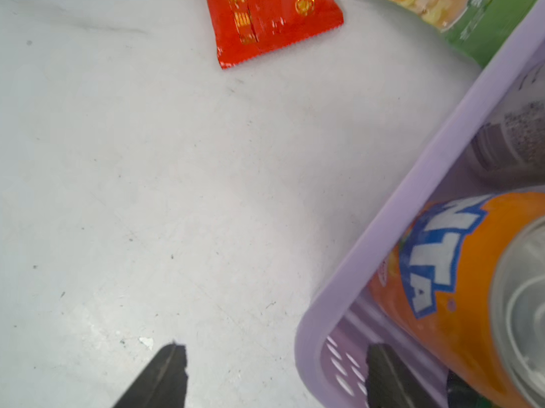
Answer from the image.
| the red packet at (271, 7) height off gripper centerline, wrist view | Up 8 centimetres |
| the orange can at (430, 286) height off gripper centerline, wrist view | Up 1 centimetre |
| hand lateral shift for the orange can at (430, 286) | Right 5 centimetres |
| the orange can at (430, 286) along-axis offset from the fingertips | 2 centimetres |
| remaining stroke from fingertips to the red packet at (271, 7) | 17 centimetres |
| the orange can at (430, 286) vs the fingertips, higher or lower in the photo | Higher |
